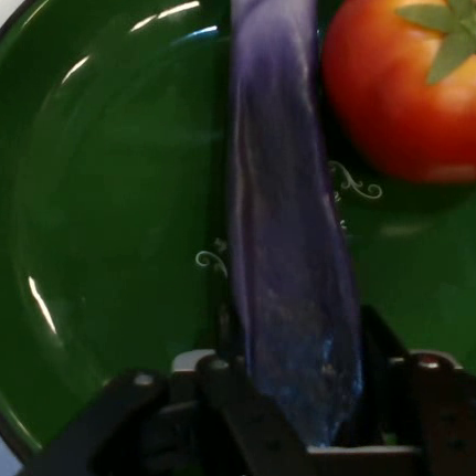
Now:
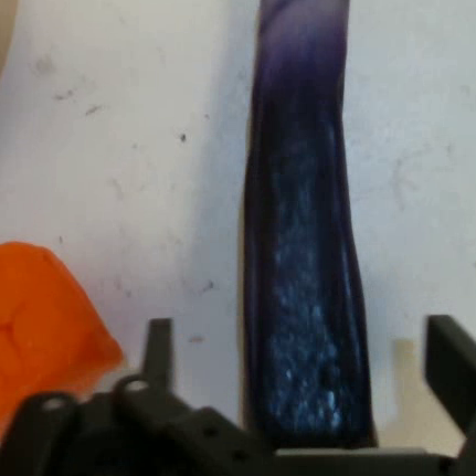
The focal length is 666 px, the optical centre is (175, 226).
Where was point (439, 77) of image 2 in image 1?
out of view
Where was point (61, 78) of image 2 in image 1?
out of view
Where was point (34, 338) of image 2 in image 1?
out of view
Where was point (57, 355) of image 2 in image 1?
out of view
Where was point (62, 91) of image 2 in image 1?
out of view
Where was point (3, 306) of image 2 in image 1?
out of view
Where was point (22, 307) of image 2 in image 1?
out of view
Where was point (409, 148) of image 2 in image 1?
out of view
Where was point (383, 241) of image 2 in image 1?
out of view
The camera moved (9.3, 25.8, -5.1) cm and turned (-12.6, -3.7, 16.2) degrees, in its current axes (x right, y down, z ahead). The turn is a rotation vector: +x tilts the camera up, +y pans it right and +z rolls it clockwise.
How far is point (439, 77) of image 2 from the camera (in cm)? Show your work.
Match in image 1: out of view, so can't triangulate
Depth by eye ≈ 23.6 cm
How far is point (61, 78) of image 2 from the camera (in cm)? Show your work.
Match in image 1: out of view, so can't triangulate
Depth by eye ≈ 25.8 cm
